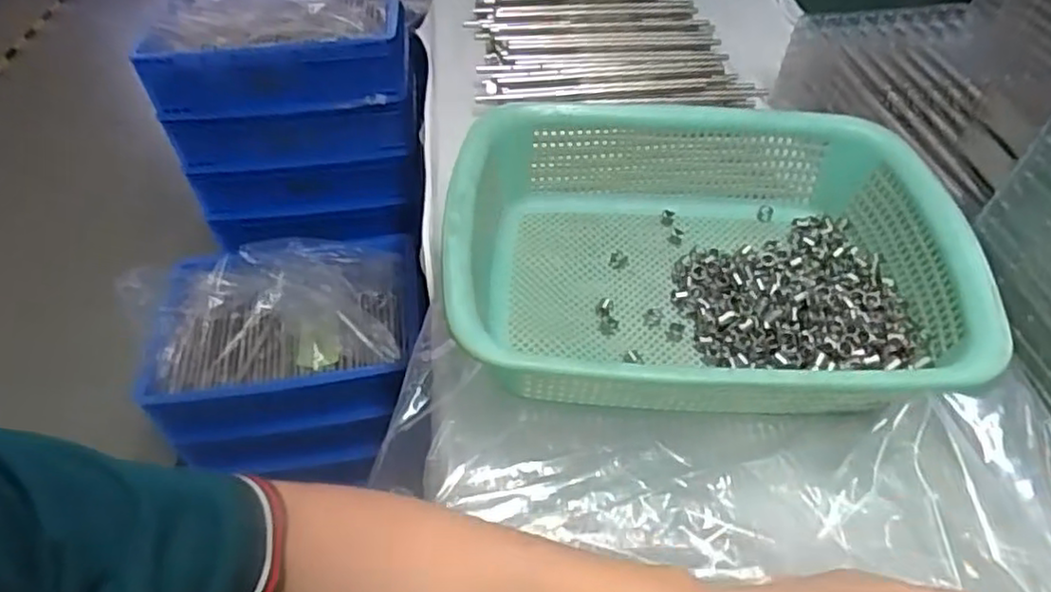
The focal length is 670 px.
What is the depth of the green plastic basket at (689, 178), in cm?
41.2
